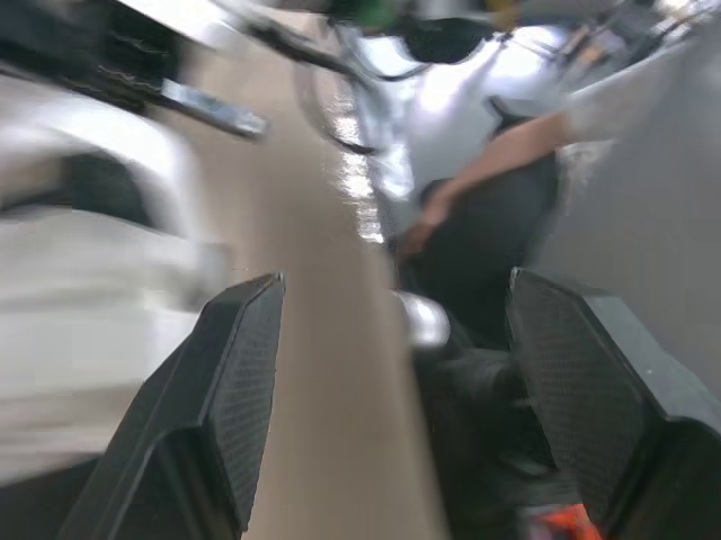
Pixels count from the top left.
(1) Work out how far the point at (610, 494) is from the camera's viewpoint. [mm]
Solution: I'd estimate 67 mm.
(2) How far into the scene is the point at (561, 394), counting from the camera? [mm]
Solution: The depth is 81 mm.
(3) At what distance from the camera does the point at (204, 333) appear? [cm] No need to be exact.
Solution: I'd estimate 7 cm.
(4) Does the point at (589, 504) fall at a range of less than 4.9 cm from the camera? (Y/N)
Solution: N
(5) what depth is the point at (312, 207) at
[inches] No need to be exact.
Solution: It's 12 in away.
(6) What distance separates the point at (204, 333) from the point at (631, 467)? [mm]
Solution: I'd say 67 mm.
